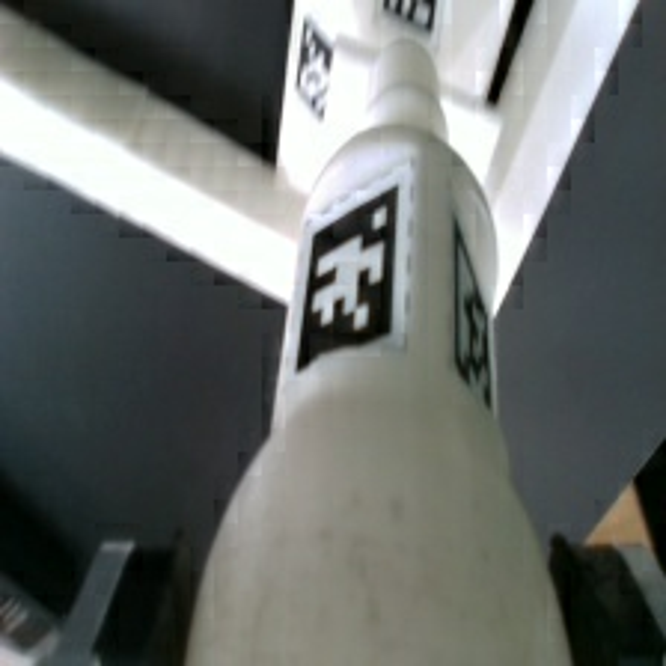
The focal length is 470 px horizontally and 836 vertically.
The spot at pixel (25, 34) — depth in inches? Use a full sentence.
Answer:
Judging by eye, the spot at pixel (25, 34) is 8.0 inches from the camera.
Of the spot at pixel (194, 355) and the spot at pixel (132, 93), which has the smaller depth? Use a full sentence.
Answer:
In the comparison between the spot at pixel (194, 355) and the spot at pixel (132, 93), the closer to the camera is the spot at pixel (132, 93).
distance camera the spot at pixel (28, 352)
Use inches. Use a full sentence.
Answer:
In camera coordinates, the spot at pixel (28, 352) has a depth of 11.2 inches.
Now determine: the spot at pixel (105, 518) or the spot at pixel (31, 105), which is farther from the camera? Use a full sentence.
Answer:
When the spot at pixel (105, 518) and the spot at pixel (31, 105) are compared by camera distance, the farther is the spot at pixel (105, 518).
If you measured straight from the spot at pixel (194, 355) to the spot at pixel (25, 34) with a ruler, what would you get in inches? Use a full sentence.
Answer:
The distance separating the spot at pixel (194, 355) and the spot at pixel (25, 34) is roughly 4.8 inches.
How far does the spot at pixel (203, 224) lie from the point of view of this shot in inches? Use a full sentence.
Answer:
The spot at pixel (203, 224) is at a depth of 8.2 inches.
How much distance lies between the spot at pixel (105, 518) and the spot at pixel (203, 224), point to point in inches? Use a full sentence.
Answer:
Going straight from the spot at pixel (105, 518) to the spot at pixel (203, 224) covers 8.2 inches.
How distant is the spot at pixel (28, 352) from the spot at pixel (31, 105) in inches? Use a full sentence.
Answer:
Between the spot at pixel (31, 105) and the spot at pixel (28, 352), the distance is 5.1 inches.
